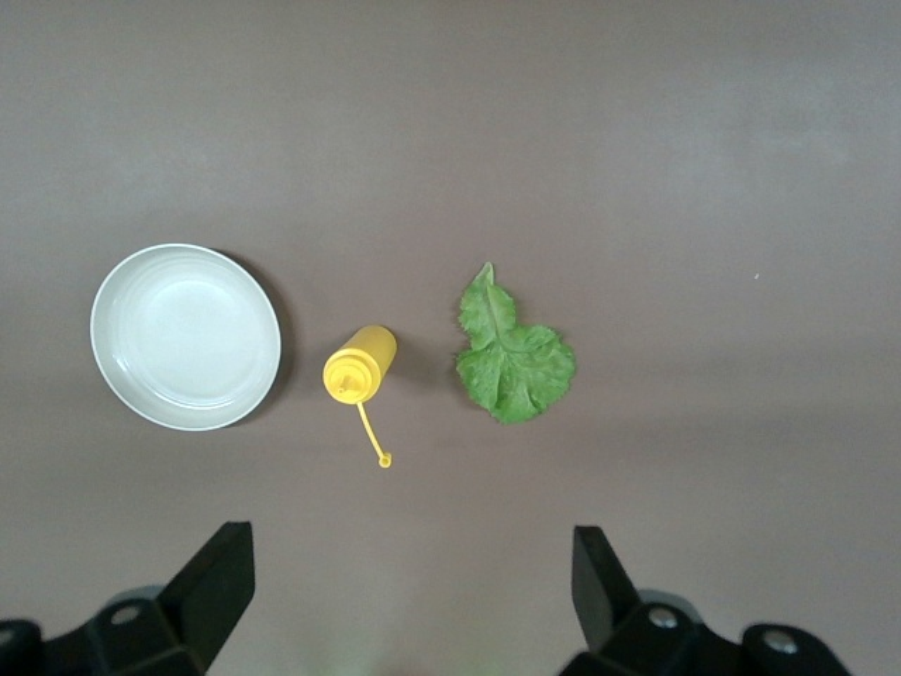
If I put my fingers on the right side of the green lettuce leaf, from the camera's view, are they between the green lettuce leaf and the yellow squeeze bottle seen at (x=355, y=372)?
No
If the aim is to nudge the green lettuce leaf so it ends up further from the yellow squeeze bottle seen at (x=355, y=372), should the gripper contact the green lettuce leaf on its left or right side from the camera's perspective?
Left
